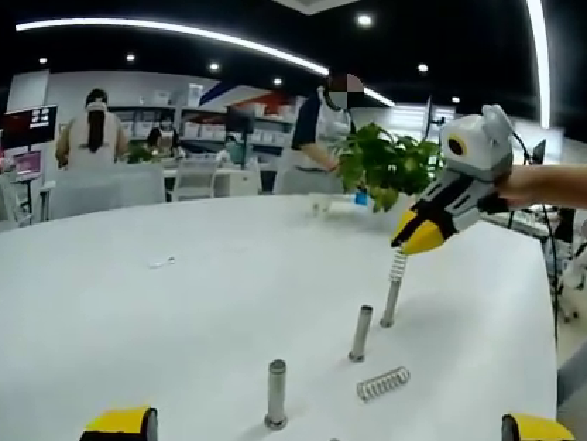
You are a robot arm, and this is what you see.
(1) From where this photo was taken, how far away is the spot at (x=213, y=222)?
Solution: 79.3 centimeters
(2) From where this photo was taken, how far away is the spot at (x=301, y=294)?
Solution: 40.3 centimeters
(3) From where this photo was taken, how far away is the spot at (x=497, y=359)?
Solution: 25.8 centimeters
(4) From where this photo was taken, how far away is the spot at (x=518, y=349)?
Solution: 27.5 centimeters
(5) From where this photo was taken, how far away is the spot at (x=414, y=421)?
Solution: 18.0 centimeters
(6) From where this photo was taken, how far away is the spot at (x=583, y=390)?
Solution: 17.7 centimeters
